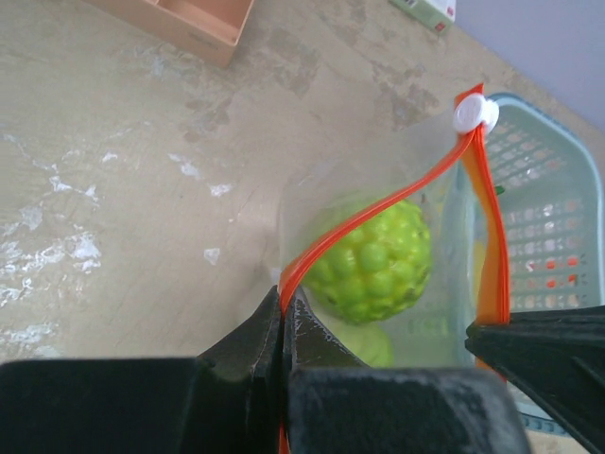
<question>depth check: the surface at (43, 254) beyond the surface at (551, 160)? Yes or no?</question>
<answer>no</answer>
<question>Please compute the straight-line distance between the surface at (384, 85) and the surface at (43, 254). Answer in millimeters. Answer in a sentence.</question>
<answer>The direct distance between the surface at (384, 85) and the surface at (43, 254) works out to 461 millimeters.</answer>
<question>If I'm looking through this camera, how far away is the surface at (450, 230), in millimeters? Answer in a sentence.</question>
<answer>Measured from the camera, the surface at (450, 230) is 302 millimeters away.</answer>
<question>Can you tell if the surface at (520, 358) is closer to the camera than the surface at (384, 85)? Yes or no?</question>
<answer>yes</answer>
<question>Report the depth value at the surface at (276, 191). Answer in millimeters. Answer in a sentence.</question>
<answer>The range from the camera to the surface at (276, 191) is 414 millimeters.</answer>
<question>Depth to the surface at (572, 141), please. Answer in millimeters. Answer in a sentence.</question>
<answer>The scene depth at the surface at (572, 141) is 387 millimeters.</answer>
